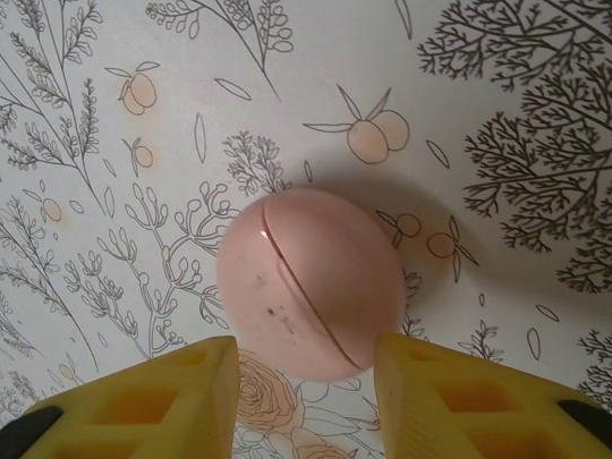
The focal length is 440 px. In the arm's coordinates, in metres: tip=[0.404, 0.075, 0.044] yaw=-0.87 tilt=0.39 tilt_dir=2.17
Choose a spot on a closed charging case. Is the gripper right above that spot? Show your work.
Closed charging case: pixel (309, 278)
Spot straight below the gripper: (320, 330)
Offset right in the picture ≈ -0.002 m
Offset up in the picture ≈ 0.013 m
Picture right, in the arm's axes = (cos(yaw), sin(yaw)) = (cos(-0.87), sin(-0.87)) = (0.645, -0.764)
Picture up, in the arm's axes = (-sin(yaw), cos(yaw)) = (0.764, 0.645)
Move = offset right × picture right + offset up × picture up = -0.002 × (0.645, -0.764) + 0.013 × (0.764, 0.645) = (0.009, 0.010) m
New position = tip + move = (0.404, 0.075) + (0.009, 0.010) = (0.413, 0.085) m
Distance to move = √(0.009² + 0.010²) = 0.013 m
Lined up (within 0.02 m)? 0.013 < 0.02, so yes
